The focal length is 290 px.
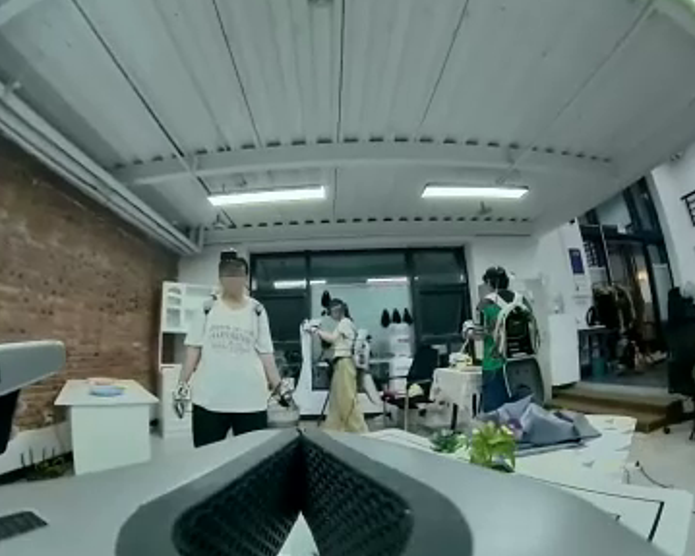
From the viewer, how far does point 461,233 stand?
4466mm

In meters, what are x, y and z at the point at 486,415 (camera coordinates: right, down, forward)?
(0.560, 0.531, 1.049)

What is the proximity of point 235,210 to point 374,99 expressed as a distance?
2.434 metres

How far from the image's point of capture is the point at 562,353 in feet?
12.130

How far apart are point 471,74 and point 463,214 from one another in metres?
2.614

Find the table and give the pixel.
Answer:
(626,502)

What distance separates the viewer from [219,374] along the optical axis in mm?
1482

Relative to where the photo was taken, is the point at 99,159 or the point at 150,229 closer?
the point at 99,159

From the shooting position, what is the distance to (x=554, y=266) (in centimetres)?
442.5

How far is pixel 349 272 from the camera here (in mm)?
4569

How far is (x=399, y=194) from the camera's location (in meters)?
3.680

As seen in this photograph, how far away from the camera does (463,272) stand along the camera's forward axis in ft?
15.360

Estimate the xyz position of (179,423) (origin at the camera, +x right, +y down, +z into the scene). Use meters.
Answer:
(-1.906, 1.691, 2.797)

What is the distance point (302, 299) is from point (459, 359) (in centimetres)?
240.0

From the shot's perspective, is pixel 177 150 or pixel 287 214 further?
pixel 287 214

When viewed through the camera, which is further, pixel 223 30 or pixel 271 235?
pixel 271 235

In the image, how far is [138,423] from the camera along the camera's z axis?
1340 mm

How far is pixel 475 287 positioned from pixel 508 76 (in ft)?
9.999
